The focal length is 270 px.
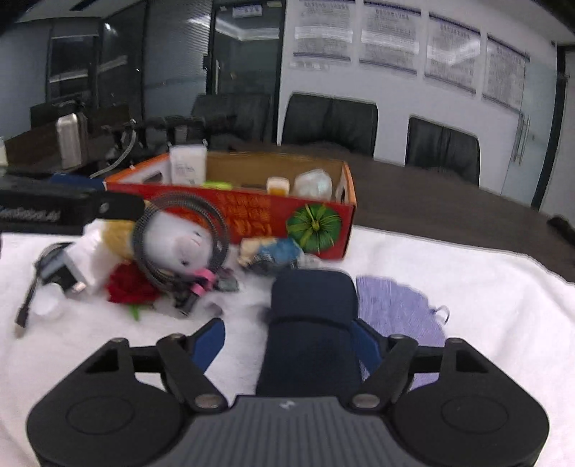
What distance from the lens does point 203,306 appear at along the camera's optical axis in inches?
8.95

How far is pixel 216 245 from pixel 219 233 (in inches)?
0.44

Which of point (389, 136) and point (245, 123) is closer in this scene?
point (245, 123)

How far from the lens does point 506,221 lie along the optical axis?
51.0cm

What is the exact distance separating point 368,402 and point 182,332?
0.598ft

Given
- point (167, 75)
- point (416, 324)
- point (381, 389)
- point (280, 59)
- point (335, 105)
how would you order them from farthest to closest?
1. point (167, 75)
2. point (280, 59)
3. point (335, 105)
4. point (416, 324)
5. point (381, 389)

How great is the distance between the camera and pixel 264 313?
0.749 feet

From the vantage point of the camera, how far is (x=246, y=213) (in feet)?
0.91

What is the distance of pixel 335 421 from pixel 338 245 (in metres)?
0.24

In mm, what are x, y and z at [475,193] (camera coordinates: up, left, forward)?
(204, -579, 665)

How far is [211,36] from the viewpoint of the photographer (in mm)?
2181

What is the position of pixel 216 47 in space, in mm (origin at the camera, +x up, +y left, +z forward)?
(2457, 837, 2280)

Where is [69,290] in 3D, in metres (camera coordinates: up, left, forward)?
(-0.034, 0.243, 0.220)

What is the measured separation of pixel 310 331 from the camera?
0.569ft

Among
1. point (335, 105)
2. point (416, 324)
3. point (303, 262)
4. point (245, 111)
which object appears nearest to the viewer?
point (416, 324)

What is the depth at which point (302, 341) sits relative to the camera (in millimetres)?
168

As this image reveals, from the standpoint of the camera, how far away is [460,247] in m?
0.35

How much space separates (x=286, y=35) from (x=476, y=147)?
2213mm

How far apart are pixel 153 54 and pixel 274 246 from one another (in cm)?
386.7

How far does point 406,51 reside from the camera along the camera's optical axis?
1833mm

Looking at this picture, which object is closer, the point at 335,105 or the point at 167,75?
the point at 335,105

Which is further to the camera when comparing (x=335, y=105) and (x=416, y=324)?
(x=335, y=105)

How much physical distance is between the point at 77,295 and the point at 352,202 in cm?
31.2
